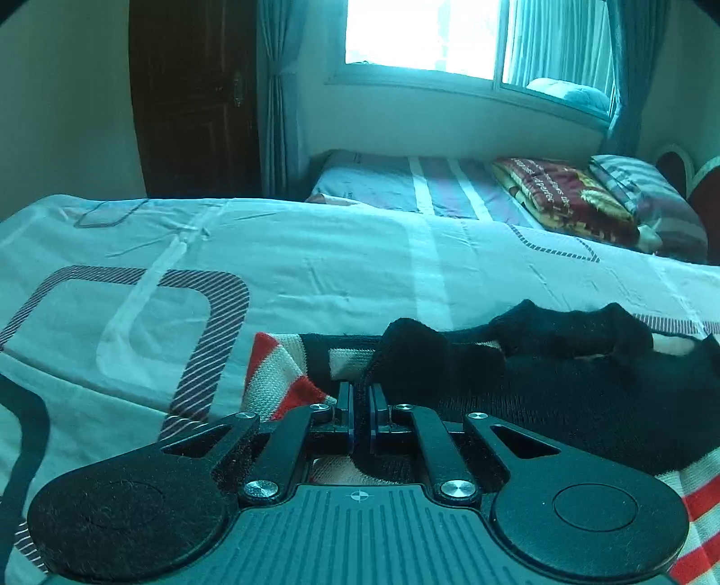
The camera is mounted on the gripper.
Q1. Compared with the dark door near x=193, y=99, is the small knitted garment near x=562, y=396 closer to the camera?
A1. yes

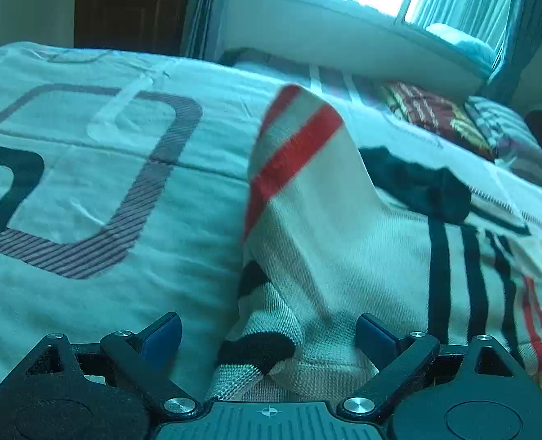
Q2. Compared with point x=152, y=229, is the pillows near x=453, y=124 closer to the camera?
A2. no

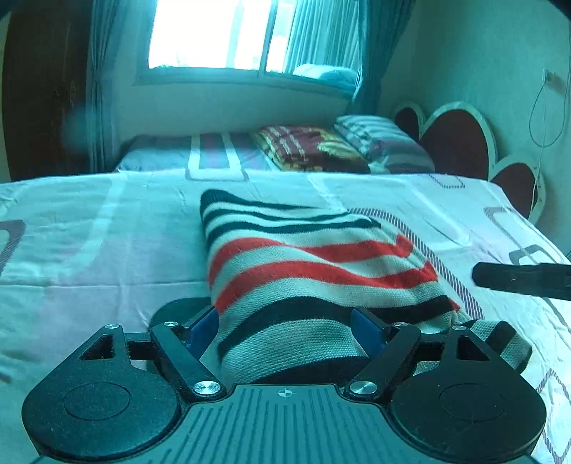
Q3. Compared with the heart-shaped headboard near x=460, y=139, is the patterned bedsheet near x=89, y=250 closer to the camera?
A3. yes

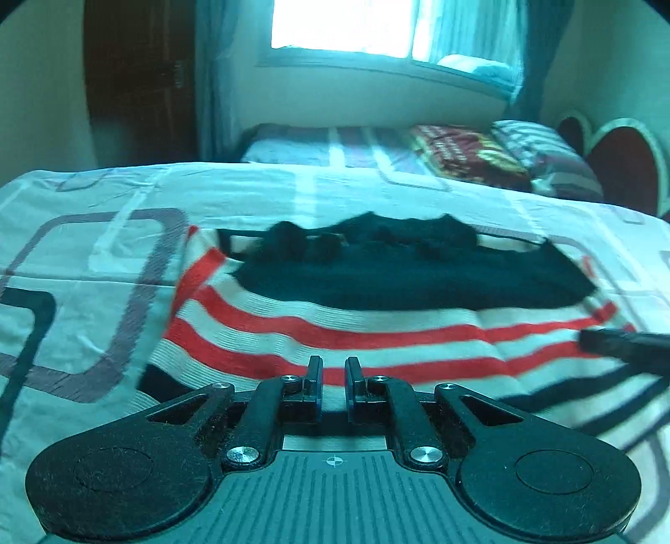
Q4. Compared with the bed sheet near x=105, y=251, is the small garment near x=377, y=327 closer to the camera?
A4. yes

